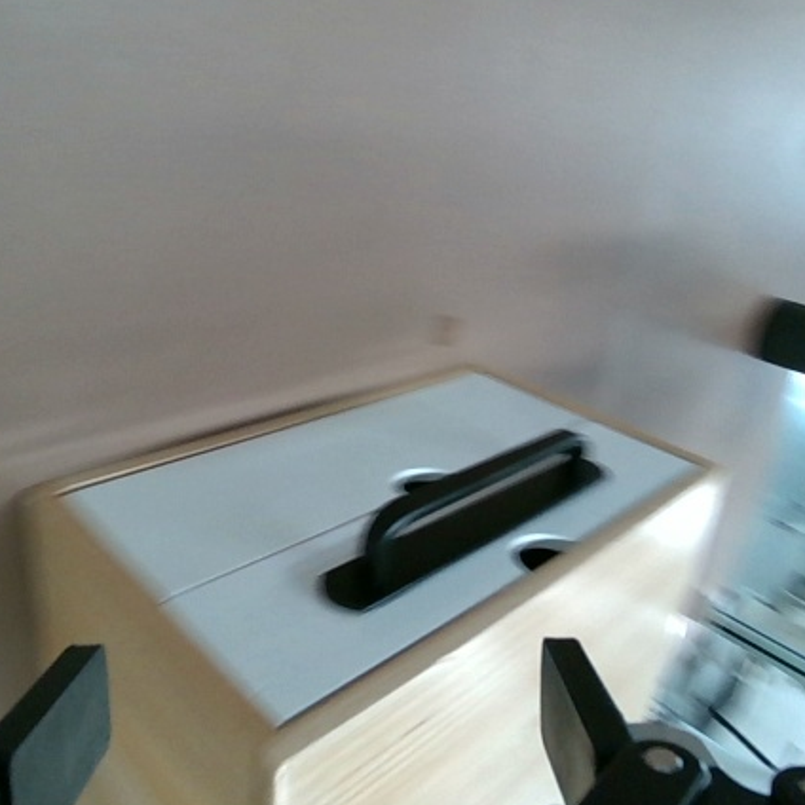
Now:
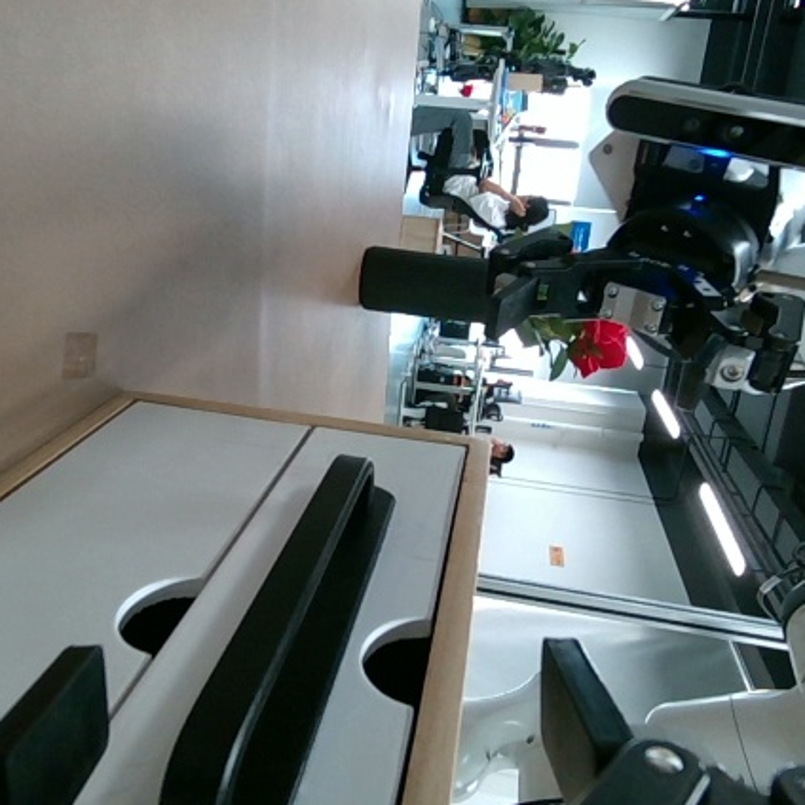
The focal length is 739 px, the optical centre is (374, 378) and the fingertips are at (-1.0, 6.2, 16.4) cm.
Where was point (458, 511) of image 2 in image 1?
[648, 499]
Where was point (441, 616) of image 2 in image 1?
[579, 543]
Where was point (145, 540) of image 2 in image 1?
[431, 446]
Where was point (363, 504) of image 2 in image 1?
[571, 467]
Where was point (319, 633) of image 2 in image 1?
[492, 519]
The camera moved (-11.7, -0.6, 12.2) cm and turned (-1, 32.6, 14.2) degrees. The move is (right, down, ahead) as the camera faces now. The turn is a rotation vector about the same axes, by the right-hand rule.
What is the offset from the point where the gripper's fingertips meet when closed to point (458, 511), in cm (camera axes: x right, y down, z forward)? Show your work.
Match in image 1: (648, 499)
Lens distortion: small
With the camera's turn undone = (648, 499) rotated by (1, -32.6, -14.2) degrees = (236, 464)
Disparity in x = 236 - 458 = -222 px
Pixels from centre = 236 - 374 = -138 px
Depth = (focal length * move right - pixels from centre * move ahead) / disparity = (739 * (-11.7) - (-138) * 12.2) / (-222) = (-8646.3 - (-1683.6)) / (-222) = -6962.7 / (-222) = 31.4 cm
Right of the camera = (x - centre x) * depth / focal length = (458 - 374) * 31.4 / 739 = 3.6 cm
Down from the camera = (y - centre y) * depth / focal length = (511 - 378) * 31.4 / 739 = 5.7 cm
Offset = (right, down, depth) - fingertips = (3.6, 5.7, 31.4) - (-1.0, 6.2, 16.4) = (4.6, -0.5, 15.0) cm
Would closing now pinch that exact spot? no
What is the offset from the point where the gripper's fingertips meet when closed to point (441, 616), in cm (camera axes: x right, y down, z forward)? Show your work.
Match in image 1: (579, 543)
Lens distortion: small
With the camera's turn undone = (579, 543) rotated by (1, -32.6, -14.2) degrees = (185, 526)
Disparity in x = 185 - 441 = -256 px
Pixels from centre = 185 - 374 = -189 px
Depth = (focal length * move right - pixels from centre * move ahead) / disparity = (739 * (-11.7) - (-189) * 12.2) / (-256) = (-8646.3 - (-2305.8)) / (-256) = -6340.5 / (-256) = 24.8 cm
Right of the camera = (x - centre x) * depth / focal length = (441 - 374) * 24.8 / 739 = 2.2 cm
Down from the camera = (y - centre y) * depth / focal length = (616 - 378) * 24.8 / 739 = 8.0 cm
Offset = (right, down, depth) - fingertips = (2.2, 8.0, 24.8) - (-1.0, 6.2, 16.4) = (3.2, 1.8, 8.4) cm
Would closing now pinch that exact spot? no
